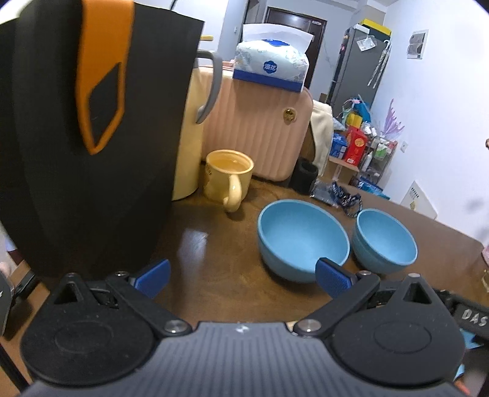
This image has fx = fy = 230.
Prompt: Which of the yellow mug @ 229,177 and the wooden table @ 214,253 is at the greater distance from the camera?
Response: The yellow mug, it's more distant.

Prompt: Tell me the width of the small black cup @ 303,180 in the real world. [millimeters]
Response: 61 millimeters

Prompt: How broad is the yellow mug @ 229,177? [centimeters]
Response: Roughly 9.6 centimeters.

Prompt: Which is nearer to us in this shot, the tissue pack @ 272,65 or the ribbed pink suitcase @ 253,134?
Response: The tissue pack is nearer the lens.

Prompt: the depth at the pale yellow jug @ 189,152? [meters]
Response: 0.402 meters from the camera.

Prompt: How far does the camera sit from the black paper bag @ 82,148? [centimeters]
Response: 12.4 centimeters.

